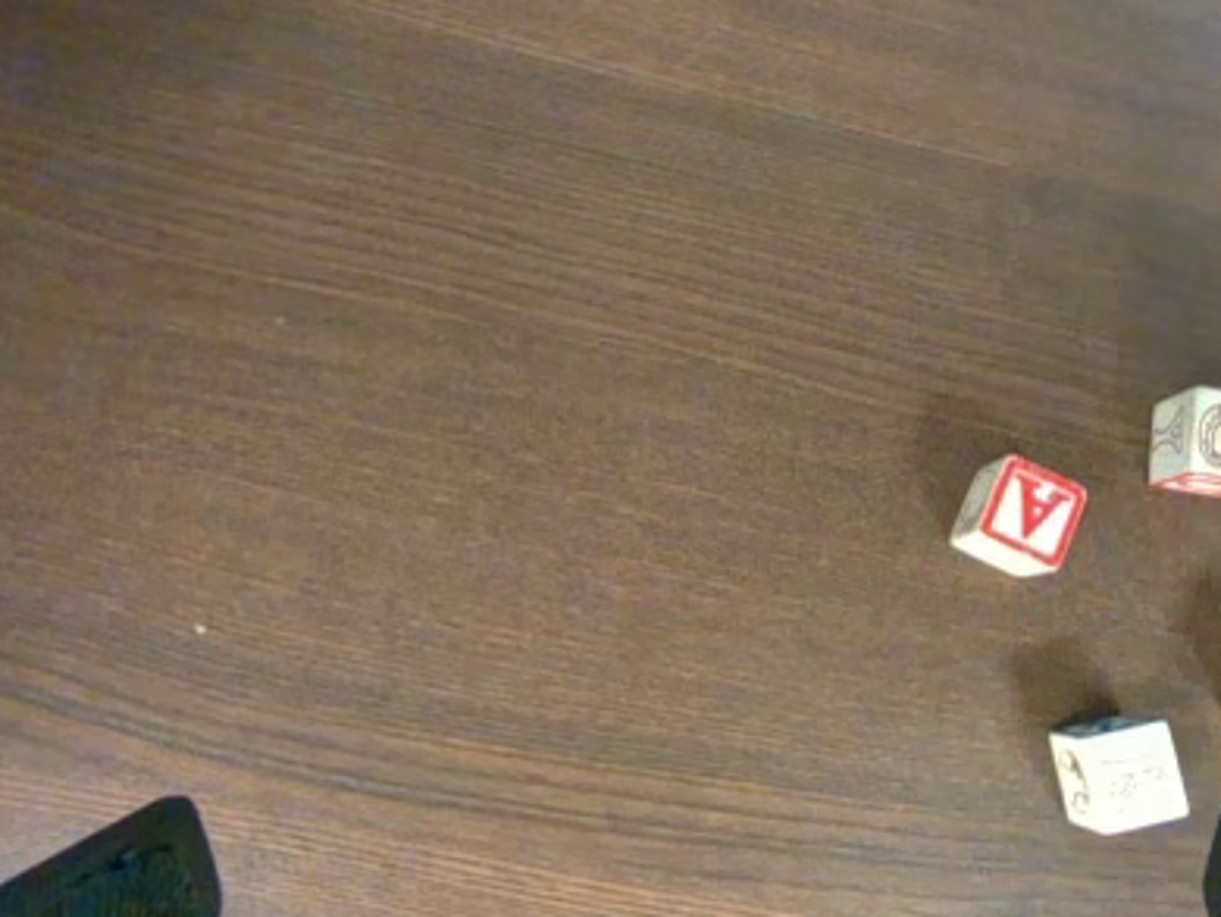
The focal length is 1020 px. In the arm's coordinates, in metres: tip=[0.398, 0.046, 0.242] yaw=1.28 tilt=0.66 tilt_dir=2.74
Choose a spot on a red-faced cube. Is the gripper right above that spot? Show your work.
Red-faced cube: at (1025, 505)
Going straight down, the gripper lands at: (649, 737)
Gap right in the image ≈ 0.121 m
Gap up in the image ≈ 0.076 m
Image right, in the arm's axes = (cos(yaw), sin(yaw)) = (cos(1.28), sin(1.28)) = (0.287, 0.958)
Image up, in the arm's axes = (-sin(yaw), cos(yaw)) = (-0.958, 0.287)
Move = gap right · image right + gap up · image up = 0.121 · (0.287, 0.958) + 0.076 · (-0.958, 0.287) = (-0.038, 0.138) m
New position = tip + move = (0.398, 0.046) + (-0.038, 0.138) = (0.360, 0.184) m
Length of the move = √((-0.038)² + 0.138²) = 0.143 m
Lined up (within 0.02 m)? 0.143 ≥ 0.02, so no
